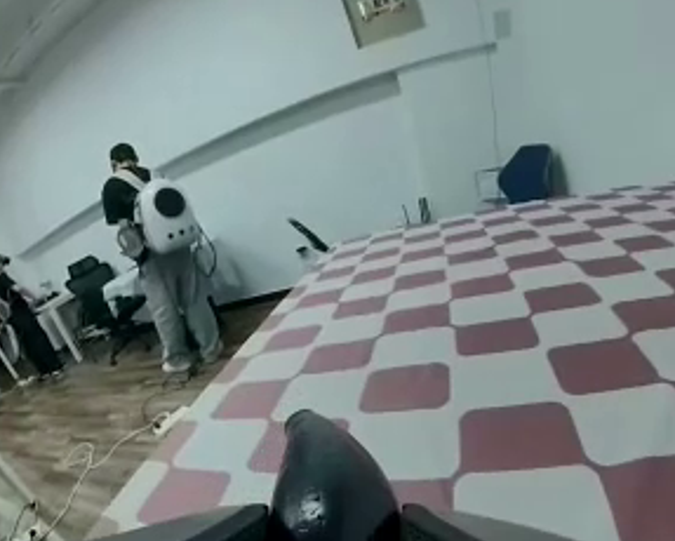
Of the eggplant @ (332, 525) and the spot at pixel (450, 408), the one farther from the camera is the spot at pixel (450, 408).
Of the spot at pixel (645, 415) and the spot at pixel (337, 50), the one farther from the camera is the spot at pixel (337, 50).
Of the spot at pixel (219, 516) and the spot at pixel (457, 116), the one farther from the camera is the spot at pixel (457, 116).
Of the spot at pixel (335, 302) and the spot at pixel (71, 323), the one farther from the camera is the spot at pixel (71, 323).
The spot at pixel (450, 408) lies at a distance from the eggplant @ (332, 525) of about 20.9 cm.
